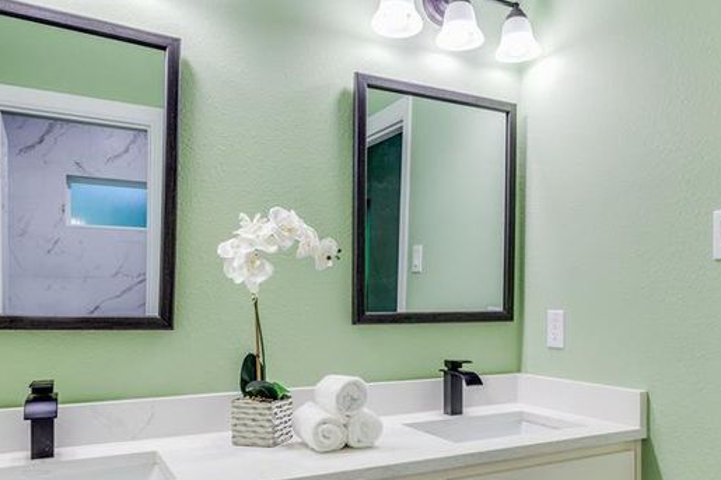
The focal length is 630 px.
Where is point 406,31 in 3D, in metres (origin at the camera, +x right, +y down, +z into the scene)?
(0.15, -0.61, 1.94)

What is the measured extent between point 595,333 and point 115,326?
1.33m

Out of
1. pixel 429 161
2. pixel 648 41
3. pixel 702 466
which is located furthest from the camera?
pixel 429 161

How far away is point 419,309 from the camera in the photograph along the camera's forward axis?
198 centimetres

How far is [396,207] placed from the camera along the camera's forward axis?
197 centimetres

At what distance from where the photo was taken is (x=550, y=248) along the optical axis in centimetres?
202

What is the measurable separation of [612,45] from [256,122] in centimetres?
105

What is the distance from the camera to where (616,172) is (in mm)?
1783

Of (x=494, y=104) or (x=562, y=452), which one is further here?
(x=494, y=104)

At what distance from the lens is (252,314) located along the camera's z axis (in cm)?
176

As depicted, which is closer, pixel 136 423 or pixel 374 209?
pixel 136 423

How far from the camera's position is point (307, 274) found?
1.85 meters

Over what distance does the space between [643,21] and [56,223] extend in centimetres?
162

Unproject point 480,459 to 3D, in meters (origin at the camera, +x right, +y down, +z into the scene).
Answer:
(0.28, 0.51, 1.39)

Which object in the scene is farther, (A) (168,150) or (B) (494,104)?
(B) (494,104)

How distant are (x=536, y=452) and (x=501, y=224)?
873mm

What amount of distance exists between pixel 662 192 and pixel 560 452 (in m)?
0.75

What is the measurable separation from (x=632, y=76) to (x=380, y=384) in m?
1.15

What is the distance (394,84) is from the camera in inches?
78.4

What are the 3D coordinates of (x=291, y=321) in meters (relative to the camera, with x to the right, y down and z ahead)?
(-0.19, 0.24, 1.81)

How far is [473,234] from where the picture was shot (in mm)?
2075

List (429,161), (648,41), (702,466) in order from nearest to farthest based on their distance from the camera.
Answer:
(702,466) → (648,41) → (429,161)

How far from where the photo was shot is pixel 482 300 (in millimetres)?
2067
